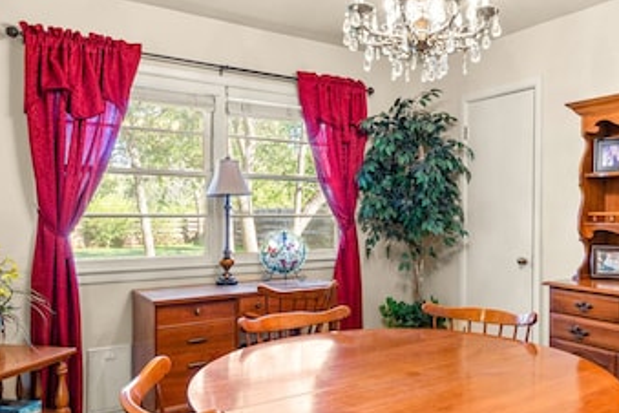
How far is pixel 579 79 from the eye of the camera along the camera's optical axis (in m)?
3.52

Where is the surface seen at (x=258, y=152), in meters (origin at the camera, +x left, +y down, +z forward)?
(0.34, -0.38, 4.11)

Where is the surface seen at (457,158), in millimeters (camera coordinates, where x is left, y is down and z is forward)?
(-1164, -374, 4314)

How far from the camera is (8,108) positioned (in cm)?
336

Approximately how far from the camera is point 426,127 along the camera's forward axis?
4.15 meters

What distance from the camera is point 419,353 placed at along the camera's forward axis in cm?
206

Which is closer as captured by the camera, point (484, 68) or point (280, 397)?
point (280, 397)

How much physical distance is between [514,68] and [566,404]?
10.1ft

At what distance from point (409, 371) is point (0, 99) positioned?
2.75 metres

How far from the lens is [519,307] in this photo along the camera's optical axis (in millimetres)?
3862

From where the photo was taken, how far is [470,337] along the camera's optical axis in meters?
2.30

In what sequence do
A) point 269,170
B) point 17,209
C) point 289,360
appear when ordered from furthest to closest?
point 269,170, point 17,209, point 289,360

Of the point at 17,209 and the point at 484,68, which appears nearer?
the point at 17,209

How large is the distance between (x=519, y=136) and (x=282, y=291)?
6.63 feet

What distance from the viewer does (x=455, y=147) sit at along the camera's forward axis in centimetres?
428

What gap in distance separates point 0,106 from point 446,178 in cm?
286

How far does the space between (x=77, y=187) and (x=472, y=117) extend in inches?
111

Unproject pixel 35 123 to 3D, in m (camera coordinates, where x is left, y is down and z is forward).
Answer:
(1.47, -0.44, 3.30)

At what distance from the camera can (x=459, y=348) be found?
6.97ft

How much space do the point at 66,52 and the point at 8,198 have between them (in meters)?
0.87

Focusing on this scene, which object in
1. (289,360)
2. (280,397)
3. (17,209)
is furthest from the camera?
(17,209)

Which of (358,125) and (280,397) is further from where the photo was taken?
(358,125)

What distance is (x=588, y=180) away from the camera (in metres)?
3.20
